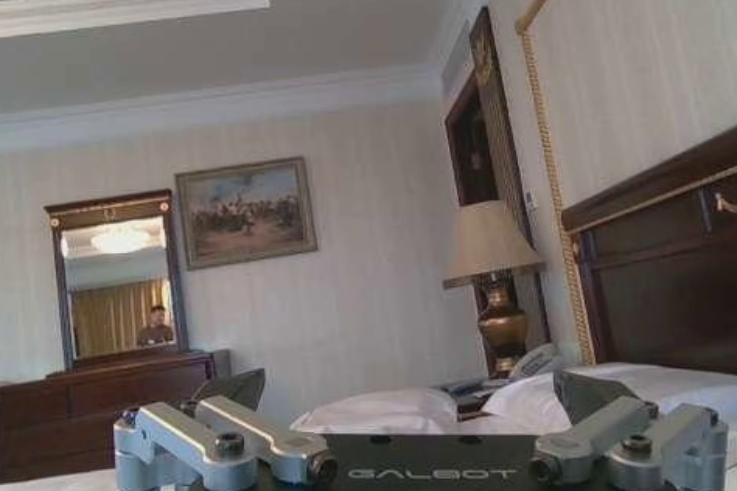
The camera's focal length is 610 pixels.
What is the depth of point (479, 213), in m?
2.396
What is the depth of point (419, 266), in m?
3.601
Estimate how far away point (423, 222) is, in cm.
363.8
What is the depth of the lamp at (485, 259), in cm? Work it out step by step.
Actual size ≈ 52.0 cm
Edges: (458, 215), (526, 328)
Size in pixels = √((526 − 458)² + (328 − 215)²) = 132 px
Depth = focal length × actual size ÷ size in pixels = 610 × 52.0 ÷ 132 = 240.3 cm
